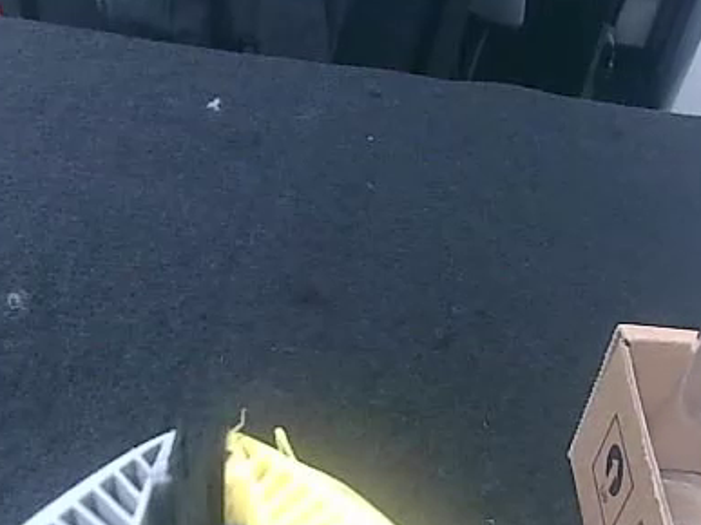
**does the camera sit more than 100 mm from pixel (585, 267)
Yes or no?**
Yes.

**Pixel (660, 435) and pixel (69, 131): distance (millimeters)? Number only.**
252

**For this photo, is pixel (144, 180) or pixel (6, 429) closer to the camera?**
pixel (6, 429)

